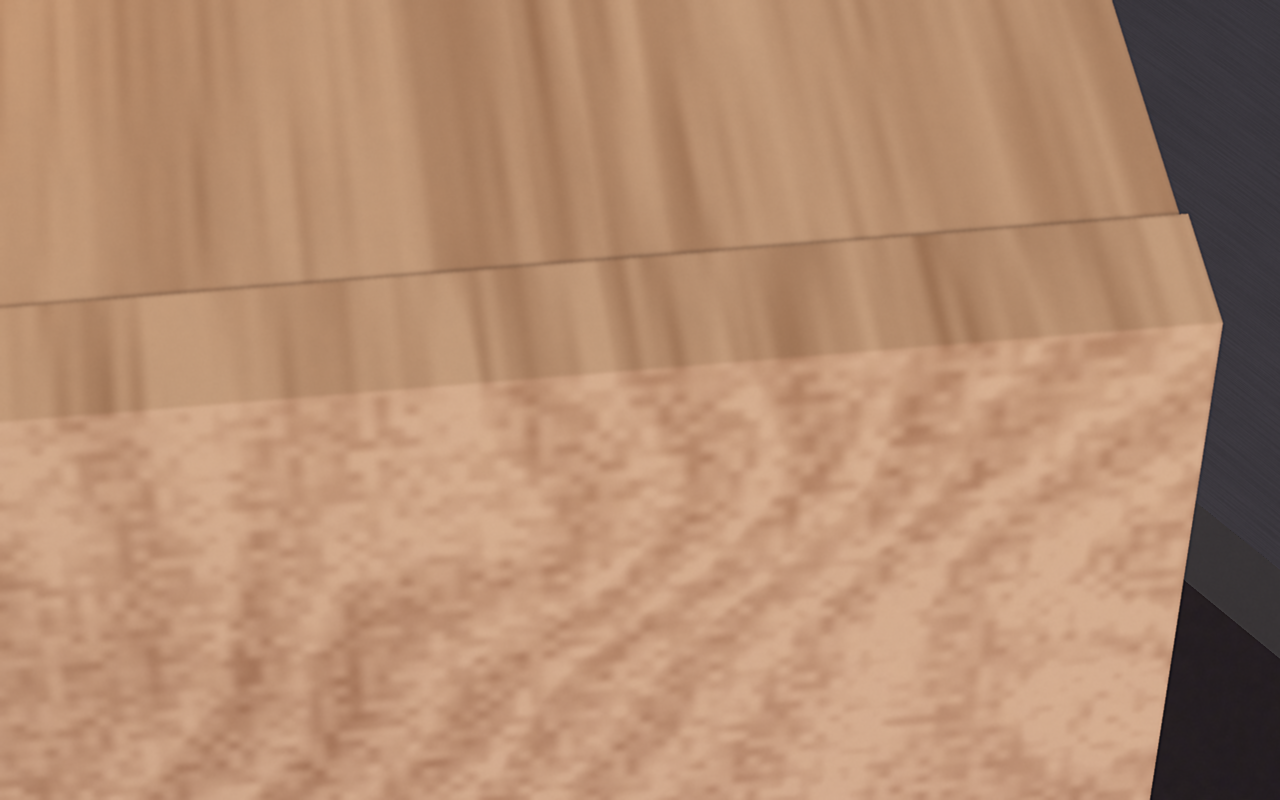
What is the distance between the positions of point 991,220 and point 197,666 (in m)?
0.070

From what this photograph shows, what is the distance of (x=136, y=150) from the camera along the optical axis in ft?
1.018

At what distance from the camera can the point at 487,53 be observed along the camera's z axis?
1.046 feet

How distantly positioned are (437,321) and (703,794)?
54 millimetres

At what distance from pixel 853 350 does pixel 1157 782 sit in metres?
0.723

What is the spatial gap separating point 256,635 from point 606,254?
0.040 m

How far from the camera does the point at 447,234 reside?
304 mm

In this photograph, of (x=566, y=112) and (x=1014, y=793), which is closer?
(x=566, y=112)

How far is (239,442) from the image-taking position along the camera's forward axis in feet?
0.963

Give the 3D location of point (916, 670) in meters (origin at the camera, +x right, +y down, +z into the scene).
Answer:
(0.022, 0.022, 0.321)

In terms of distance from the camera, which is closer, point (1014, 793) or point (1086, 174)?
point (1086, 174)

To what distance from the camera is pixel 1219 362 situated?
2160 mm

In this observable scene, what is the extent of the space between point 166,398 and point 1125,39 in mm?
2090

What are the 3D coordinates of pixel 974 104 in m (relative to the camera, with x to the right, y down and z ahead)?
(0.026, -0.023, 0.315)

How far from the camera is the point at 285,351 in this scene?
294mm

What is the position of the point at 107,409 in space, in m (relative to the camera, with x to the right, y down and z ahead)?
(-0.038, 0.001, 0.290)

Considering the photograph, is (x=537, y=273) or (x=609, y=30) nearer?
(x=537, y=273)

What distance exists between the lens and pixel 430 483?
0.299 metres

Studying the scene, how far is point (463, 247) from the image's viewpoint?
0.303 meters

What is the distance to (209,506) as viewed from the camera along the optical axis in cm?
29.8
